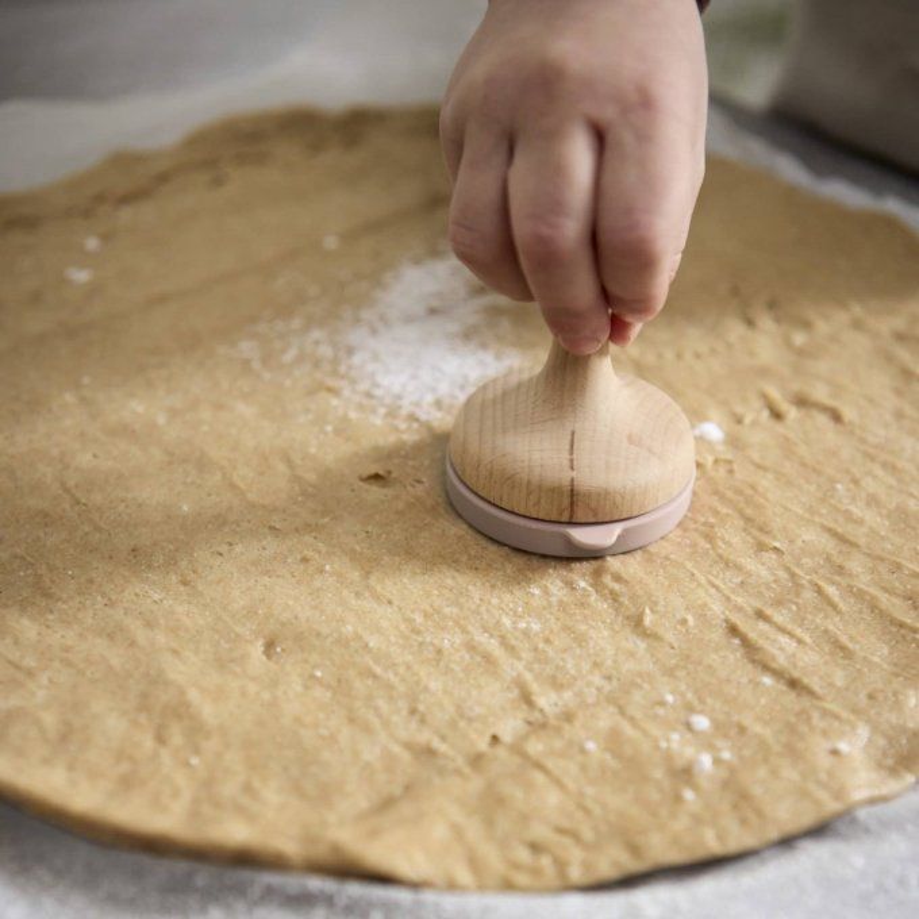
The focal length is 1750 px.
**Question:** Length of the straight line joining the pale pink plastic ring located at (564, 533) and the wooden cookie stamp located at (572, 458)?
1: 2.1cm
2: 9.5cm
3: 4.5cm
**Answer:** 1

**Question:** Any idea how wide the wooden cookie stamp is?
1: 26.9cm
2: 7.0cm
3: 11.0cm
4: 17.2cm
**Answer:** 2

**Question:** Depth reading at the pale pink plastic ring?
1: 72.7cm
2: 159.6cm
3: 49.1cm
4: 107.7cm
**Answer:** 3

